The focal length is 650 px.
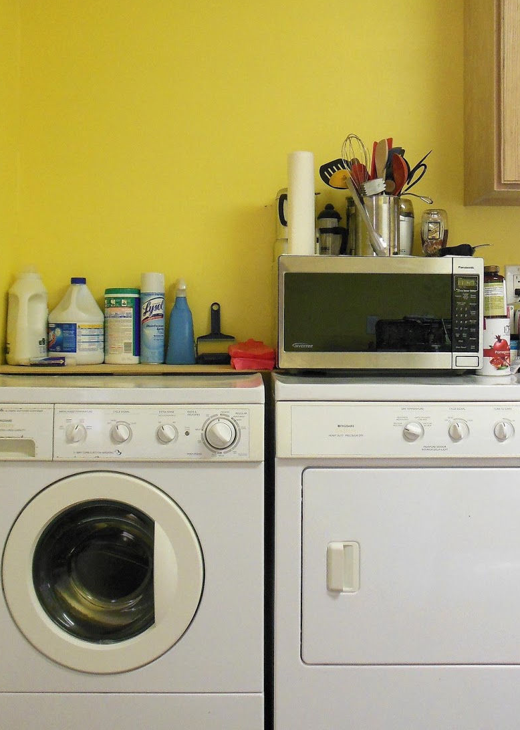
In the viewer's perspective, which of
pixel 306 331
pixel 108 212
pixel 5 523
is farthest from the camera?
pixel 108 212

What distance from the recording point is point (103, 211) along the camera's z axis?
204 cm

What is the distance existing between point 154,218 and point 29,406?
872mm

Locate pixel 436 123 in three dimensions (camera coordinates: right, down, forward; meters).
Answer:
(0.57, -0.78, 2.10)

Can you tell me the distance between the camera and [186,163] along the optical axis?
2.05 meters

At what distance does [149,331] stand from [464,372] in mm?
911

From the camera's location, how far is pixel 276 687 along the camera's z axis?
1.48 metres

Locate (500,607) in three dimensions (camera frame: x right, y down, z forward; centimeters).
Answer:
(52, 53, 149)

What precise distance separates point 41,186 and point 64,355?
563 mm

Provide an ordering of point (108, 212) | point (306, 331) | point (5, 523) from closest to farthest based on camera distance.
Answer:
point (5, 523) → point (306, 331) → point (108, 212)

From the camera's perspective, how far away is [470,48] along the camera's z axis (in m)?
2.01

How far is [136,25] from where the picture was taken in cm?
200

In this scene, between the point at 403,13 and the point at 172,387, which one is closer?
the point at 172,387

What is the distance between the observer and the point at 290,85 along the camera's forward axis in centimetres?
205

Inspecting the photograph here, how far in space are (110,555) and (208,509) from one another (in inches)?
10.3

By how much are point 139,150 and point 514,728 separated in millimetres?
1829

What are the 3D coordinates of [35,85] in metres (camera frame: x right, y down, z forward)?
(-0.72, -0.90, 2.00)

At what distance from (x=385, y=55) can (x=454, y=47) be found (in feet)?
0.74

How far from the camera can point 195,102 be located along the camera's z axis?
2039 mm

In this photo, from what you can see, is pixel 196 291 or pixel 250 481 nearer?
pixel 250 481

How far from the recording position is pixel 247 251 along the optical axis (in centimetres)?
209

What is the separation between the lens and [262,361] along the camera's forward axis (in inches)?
72.1
